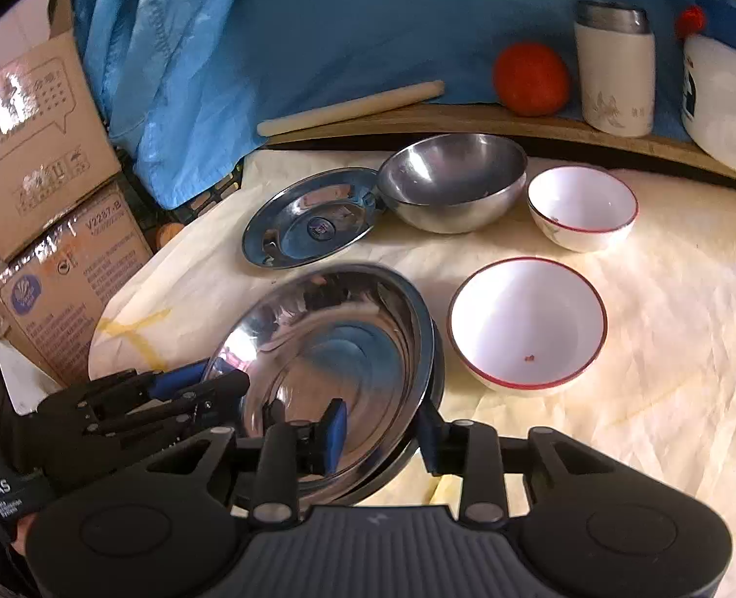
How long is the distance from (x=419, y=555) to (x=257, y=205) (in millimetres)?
476

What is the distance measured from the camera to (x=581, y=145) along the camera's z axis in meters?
0.275

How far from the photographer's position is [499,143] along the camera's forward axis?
28.6cm

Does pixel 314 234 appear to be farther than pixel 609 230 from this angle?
Yes

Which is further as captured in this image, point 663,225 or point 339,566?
point 663,225

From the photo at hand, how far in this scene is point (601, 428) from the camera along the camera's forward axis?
0.184 m

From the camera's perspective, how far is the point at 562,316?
20.8 centimetres

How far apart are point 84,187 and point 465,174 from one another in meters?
0.386

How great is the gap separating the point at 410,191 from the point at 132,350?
342 mm

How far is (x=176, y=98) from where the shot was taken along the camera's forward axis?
0.305 metres

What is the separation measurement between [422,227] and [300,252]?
0.420 feet

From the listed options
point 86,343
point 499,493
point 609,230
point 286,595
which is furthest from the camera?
point 86,343

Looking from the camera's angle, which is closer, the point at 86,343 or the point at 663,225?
the point at 663,225

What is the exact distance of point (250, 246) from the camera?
36.4 cm

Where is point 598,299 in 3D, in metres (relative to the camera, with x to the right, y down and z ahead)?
(0.131, -0.002, 0.177)

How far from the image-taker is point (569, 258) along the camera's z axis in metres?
0.256

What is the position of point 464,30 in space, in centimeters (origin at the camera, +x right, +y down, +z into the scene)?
(8.8, -25.7, 26.6)

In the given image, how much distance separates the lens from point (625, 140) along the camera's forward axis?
0.729 ft

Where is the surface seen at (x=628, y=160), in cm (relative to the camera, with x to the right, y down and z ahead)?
(23.8, -13.3, 25.3)

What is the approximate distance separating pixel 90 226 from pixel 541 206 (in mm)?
473

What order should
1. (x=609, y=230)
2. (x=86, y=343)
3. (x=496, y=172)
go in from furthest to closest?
1. (x=86, y=343)
2. (x=496, y=172)
3. (x=609, y=230)

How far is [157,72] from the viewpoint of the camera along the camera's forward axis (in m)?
0.249

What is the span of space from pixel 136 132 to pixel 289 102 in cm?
19.6
